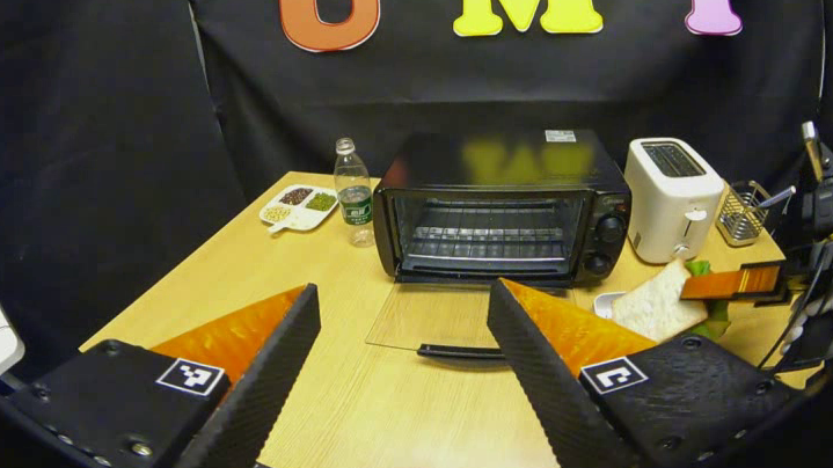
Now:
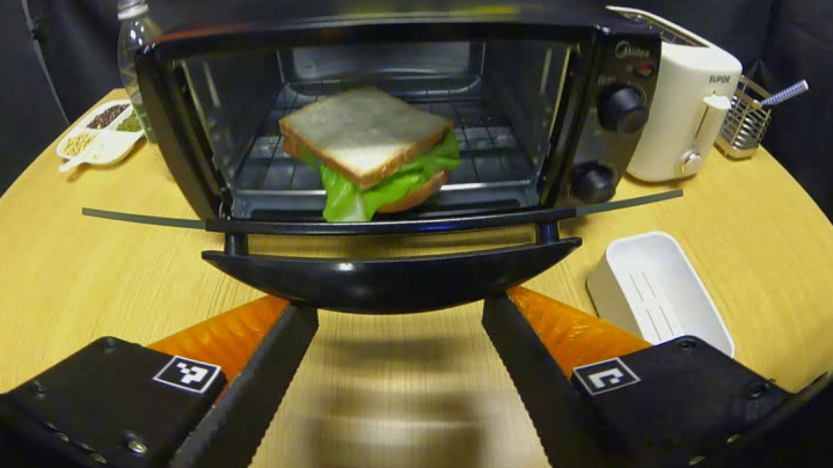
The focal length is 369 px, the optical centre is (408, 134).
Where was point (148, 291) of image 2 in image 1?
[343, 306]
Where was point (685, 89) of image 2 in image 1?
[673, 208]
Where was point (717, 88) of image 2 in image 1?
[698, 206]
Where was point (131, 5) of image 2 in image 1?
[341, 143]
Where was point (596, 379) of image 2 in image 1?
on the gripper
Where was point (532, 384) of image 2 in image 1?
on the gripper
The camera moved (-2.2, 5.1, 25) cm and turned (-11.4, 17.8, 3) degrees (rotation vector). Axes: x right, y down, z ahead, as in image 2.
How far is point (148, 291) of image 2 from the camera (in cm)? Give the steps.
Match in image 1: (343, 306)
Lens distortion: too large to triangulate
Depth by eye ≈ 21.3 cm
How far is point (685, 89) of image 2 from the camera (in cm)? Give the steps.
Match in image 1: (673, 208)
Lens distortion: too large to triangulate
Depth by eye ≈ 25.1 cm
